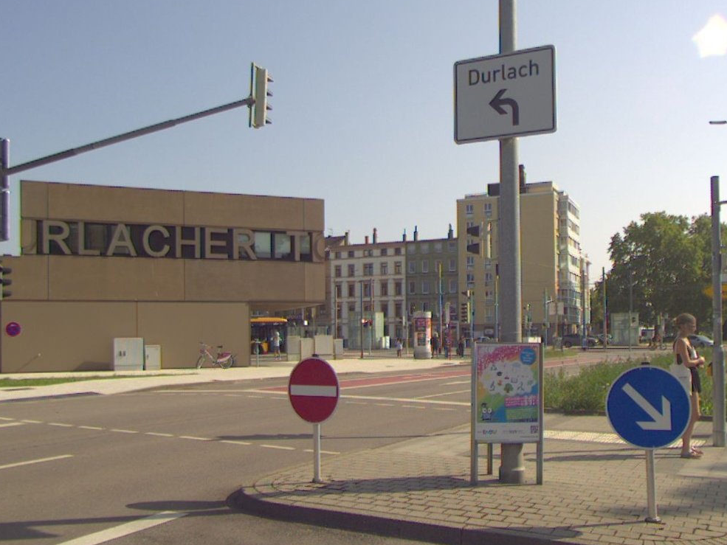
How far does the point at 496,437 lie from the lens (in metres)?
6.48

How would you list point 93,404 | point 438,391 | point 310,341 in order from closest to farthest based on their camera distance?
1. point 93,404
2. point 438,391
3. point 310,341

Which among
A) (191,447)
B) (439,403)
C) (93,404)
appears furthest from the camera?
(439,403)

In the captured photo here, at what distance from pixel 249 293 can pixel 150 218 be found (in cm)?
520

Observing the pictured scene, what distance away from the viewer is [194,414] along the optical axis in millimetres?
12372

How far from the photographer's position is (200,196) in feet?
106

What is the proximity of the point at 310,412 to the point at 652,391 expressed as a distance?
3.00 m

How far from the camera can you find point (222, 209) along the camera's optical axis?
1291 inches

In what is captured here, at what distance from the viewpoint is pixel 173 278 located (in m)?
31.8

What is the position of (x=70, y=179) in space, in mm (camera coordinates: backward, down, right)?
(-30602, -3648, -12087)

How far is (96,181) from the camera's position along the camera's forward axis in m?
30.9

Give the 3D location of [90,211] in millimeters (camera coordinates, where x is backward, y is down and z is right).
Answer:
(-30784, -2403, -11375)

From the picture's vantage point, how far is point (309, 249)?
34101 millimetres

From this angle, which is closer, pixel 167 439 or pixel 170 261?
pixel 167 439

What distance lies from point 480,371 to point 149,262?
26945 millimetres

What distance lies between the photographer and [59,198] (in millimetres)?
30374

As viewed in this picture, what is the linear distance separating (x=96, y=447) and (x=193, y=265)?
23814 mm

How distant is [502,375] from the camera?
6.57 meters

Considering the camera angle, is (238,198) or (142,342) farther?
(238,198)

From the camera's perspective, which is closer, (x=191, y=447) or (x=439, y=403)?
(x=191, y=447)

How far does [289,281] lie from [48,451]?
989 inches

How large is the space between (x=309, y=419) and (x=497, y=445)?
68.3 inches

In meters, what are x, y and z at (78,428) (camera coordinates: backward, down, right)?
(-10.57, 2.20, -4.15)
